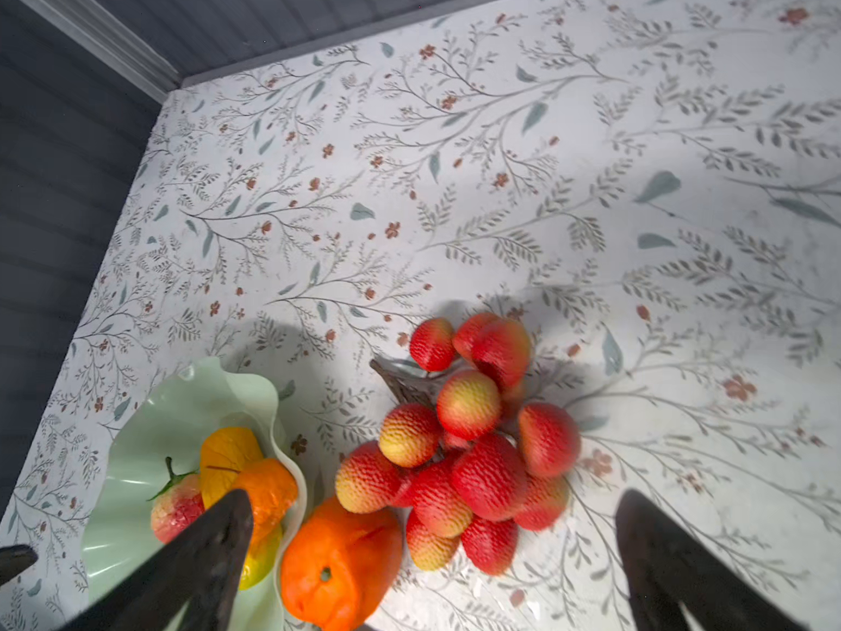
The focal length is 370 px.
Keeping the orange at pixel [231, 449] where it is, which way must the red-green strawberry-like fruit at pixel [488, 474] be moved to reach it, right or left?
Left.
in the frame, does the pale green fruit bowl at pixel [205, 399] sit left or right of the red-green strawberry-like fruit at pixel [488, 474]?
Left.
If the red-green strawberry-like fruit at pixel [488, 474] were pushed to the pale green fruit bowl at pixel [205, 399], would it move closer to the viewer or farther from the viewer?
Farther.
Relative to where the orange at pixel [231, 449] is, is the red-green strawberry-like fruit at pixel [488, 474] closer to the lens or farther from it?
Closer.
